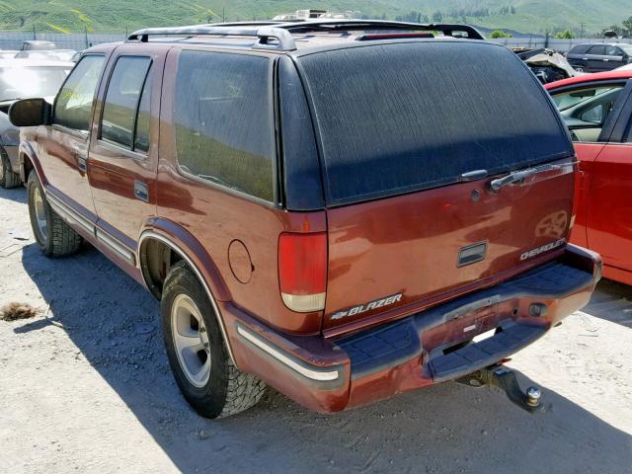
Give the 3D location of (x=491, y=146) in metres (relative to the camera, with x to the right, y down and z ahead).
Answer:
(0.82, -0.42, 2.90)

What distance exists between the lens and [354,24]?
3.35 m

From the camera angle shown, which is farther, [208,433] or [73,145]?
[73,145]

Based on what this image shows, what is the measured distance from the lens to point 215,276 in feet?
9.23

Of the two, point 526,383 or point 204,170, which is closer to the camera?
point 204,170

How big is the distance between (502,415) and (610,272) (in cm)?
173

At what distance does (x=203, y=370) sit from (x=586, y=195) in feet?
9.92

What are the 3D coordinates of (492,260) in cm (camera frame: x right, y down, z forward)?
(85, 11, 297)

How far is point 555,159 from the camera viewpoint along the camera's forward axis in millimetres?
3182

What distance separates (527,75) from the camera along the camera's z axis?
10.8ft

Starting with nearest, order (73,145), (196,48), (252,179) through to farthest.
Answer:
(252,179) → (196,48) → (73,145)

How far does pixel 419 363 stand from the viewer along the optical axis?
2.62 metres

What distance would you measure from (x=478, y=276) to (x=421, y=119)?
82cm

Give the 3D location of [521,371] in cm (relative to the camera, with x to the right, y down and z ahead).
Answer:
(124, 81, 372)

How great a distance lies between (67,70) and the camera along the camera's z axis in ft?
29.4

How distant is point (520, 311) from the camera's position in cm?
306

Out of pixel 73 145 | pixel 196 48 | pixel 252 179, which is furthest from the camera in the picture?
pixel 73 145

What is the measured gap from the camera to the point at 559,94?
5098 millimetres

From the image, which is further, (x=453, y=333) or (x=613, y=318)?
(x=613, y=318)

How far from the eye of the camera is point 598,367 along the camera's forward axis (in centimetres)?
376

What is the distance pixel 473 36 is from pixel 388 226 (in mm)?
1590

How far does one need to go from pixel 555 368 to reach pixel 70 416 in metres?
2.83

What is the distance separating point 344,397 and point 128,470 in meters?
1.23
